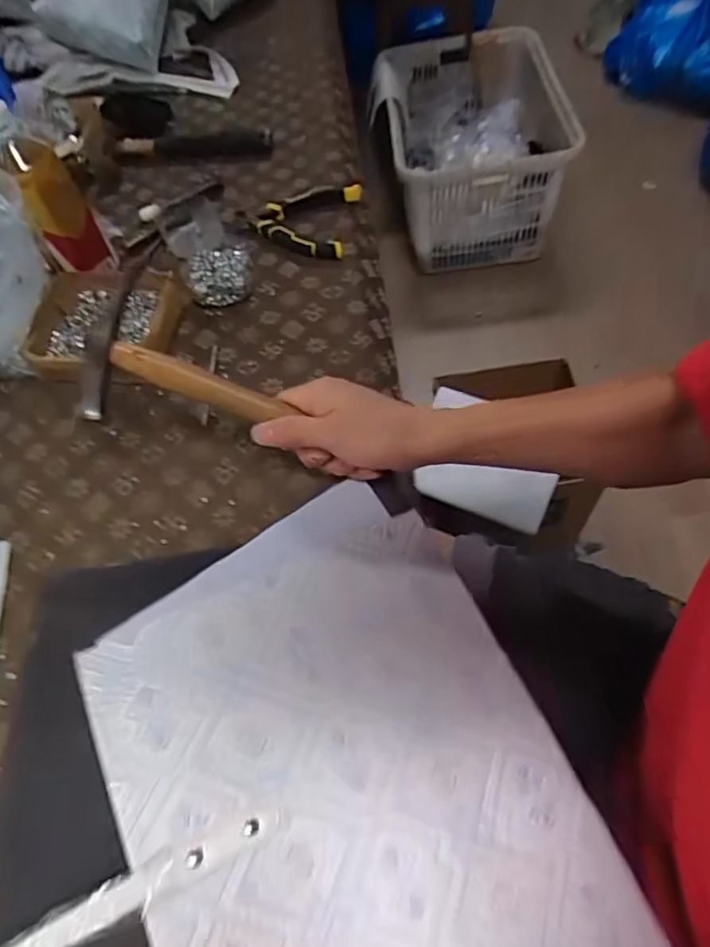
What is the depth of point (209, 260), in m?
0.649
